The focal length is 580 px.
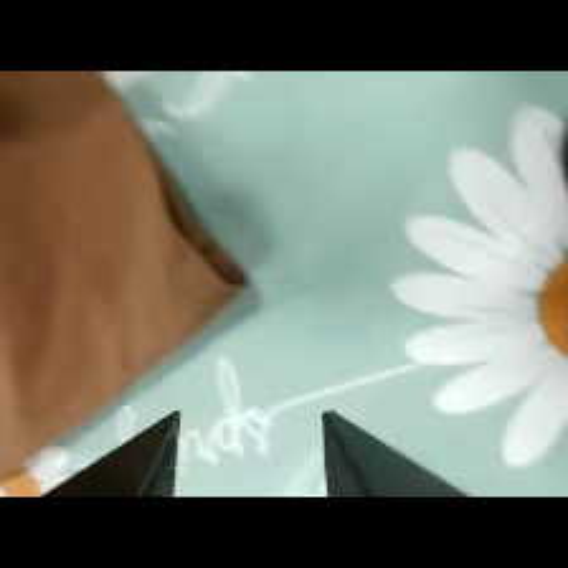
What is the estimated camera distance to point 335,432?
0.579 ft

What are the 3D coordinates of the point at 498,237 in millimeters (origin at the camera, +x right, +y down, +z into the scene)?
(78, -24, 179)

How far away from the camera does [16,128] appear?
0.846 ft

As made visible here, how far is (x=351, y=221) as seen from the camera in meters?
0.201

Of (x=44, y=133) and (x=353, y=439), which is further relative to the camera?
(x=44, y=133)

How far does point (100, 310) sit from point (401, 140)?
159 millimetres

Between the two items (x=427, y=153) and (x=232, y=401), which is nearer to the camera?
(x=427, y=153)

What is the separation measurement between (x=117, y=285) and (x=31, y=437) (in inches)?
4.67

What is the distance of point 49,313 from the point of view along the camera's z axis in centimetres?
29.2

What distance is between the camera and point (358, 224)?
0.654 ft

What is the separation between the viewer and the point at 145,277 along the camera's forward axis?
254 mm

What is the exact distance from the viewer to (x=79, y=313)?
0.930ft

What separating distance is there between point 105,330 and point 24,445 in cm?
9.9

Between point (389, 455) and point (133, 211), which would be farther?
point (133, 211)

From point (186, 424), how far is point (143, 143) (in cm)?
12.9

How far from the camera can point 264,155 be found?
0.207 m

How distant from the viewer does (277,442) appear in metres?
0.253

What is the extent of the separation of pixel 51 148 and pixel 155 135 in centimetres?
5.6

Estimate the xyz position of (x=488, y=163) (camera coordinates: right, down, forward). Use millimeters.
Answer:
(72, -45, 173)

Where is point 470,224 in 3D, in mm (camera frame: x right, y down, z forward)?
(70, -29, 182)

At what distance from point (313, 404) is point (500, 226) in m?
0.100
